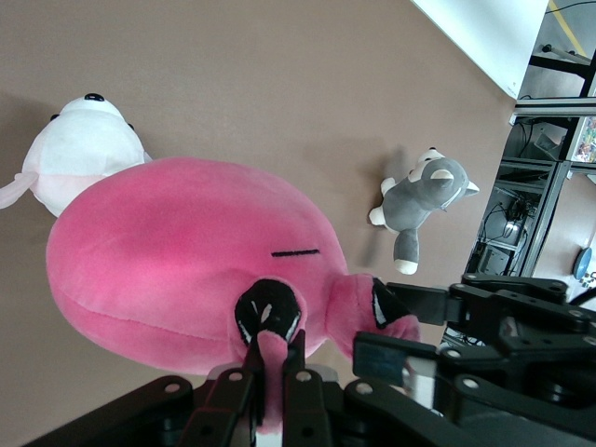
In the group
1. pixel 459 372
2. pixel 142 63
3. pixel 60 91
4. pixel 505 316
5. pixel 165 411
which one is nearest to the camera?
pixel 165 411

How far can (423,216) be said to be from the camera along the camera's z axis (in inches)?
29.70

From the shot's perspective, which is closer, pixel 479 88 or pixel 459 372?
pixel 459 372

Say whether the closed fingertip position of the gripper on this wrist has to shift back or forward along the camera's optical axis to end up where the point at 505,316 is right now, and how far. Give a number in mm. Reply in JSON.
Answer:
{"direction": "forward", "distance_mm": 29}

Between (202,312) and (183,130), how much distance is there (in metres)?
0.406

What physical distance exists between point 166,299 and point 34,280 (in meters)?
0.388

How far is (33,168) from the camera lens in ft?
0.999

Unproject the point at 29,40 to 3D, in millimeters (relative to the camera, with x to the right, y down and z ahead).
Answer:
(-294, -203, 389)

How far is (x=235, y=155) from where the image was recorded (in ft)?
1.876

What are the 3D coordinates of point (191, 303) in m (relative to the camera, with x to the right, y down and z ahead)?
(-0.051, 0.035, 0.169)

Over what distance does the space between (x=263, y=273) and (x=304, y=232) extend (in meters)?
0.030

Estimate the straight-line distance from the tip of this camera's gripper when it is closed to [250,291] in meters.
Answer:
0.038

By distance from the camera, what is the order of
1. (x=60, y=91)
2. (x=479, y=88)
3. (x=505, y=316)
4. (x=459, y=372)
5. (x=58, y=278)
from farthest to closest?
(x=479, y=88) > (x=60, y=91) > (x=505, y=316) > (x=58, y=278) > (x=459, y=372)

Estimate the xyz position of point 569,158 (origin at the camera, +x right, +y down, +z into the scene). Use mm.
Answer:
(1114, -285, 1483)

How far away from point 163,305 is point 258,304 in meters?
0.050

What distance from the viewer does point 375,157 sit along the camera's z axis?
2.537ft

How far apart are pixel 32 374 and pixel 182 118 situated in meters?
0.396

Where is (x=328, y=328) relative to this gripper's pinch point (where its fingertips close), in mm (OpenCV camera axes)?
(24, -11, 18)

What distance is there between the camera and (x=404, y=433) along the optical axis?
0.301 ft

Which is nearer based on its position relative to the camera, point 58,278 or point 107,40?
point 58,278

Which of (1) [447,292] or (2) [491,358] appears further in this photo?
(1) [447,292]

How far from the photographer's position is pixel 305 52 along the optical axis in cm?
60.3

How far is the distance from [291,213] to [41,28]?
0.403 meters

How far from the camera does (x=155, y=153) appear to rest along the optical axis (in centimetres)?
49.7

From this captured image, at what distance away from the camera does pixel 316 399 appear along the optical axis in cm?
10.1

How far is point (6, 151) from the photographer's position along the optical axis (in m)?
0.400

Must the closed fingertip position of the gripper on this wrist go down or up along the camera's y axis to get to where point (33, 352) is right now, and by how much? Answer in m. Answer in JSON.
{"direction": "down", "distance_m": 0.101}
